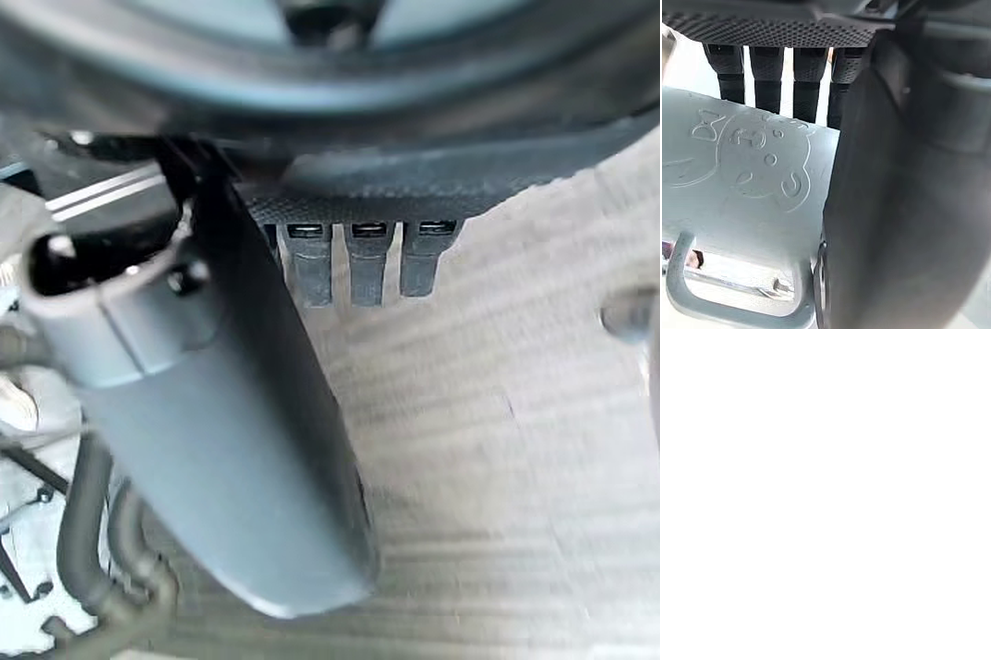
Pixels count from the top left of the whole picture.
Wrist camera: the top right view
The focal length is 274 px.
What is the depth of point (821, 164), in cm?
10.8
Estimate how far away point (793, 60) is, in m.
0.129
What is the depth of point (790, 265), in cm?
10.1
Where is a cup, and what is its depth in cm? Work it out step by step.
Position in the image: (726, 179)
Endpoints: (696, 316), (737, 103)
Apparent size = √((737 − 696)² + (316 − 103)²) = 217 px
True size ≈ 8.2 cm
Distance from the camera = focal length × true size ÷ apparent size = 274 × 8.2 ÷ 217 = 10.4 cm
